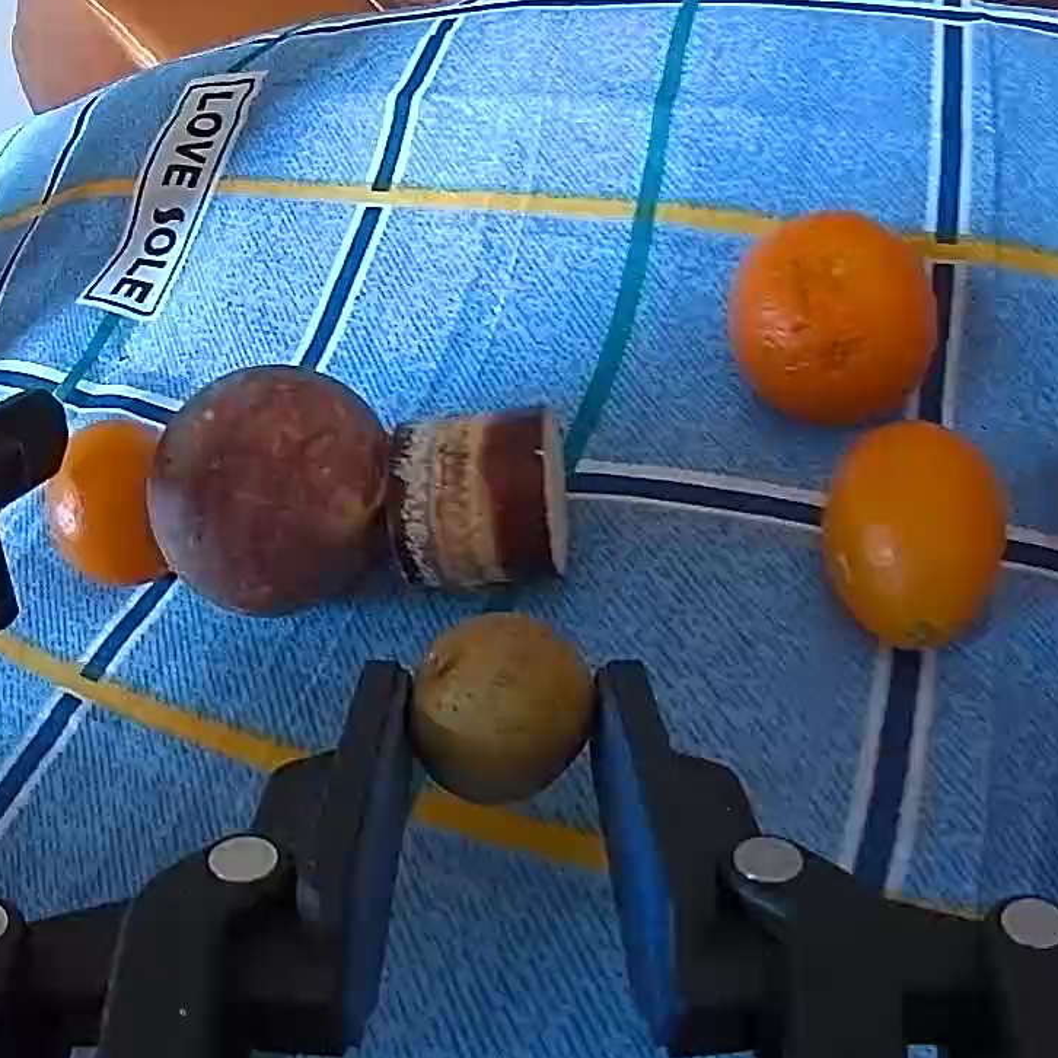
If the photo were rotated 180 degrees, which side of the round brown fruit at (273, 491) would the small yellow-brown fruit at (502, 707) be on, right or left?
left
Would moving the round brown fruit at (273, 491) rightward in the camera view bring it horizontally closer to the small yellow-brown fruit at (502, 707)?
yes
